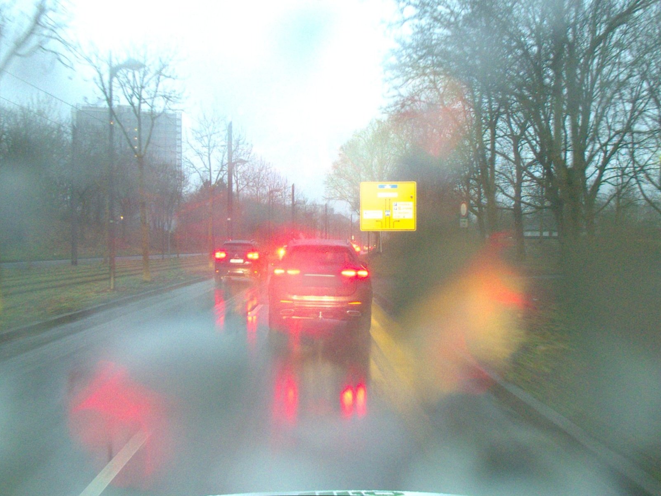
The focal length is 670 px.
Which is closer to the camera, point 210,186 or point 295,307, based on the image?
point 295,307

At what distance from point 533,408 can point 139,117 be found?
1918 centimetres

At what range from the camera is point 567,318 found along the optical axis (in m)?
12.2

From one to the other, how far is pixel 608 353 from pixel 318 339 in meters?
4.43

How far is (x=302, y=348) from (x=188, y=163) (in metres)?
24.5

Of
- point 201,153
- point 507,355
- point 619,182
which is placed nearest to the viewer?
point 507,355

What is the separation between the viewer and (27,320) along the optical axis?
11.7 m

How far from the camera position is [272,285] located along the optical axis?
10983mm

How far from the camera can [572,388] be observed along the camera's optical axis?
672 centimetres

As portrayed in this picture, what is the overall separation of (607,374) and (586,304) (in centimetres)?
787

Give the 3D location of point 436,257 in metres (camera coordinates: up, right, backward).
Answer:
(-0.59, 6.63, -42.04)

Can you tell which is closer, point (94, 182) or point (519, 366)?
point (519, 366)

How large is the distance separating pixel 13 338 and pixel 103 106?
12426mm

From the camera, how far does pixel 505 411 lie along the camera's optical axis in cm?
669

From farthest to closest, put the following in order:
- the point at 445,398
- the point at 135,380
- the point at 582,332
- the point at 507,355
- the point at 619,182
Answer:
the point at 619,182, the point at 445,398, the point at 582,332, the point at 507,355, the point at 135,380

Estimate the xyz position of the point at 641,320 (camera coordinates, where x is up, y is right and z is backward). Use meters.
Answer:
(-1.21, 5.44, -11.80)

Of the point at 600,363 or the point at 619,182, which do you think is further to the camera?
the point at 619,182

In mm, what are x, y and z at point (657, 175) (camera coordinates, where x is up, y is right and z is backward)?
(2823, 13445, -27733)

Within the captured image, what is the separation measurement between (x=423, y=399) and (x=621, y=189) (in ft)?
55.7

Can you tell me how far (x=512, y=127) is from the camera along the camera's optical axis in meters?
40.7

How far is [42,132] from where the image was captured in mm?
35435

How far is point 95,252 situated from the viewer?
6856cm

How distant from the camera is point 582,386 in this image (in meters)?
6.76
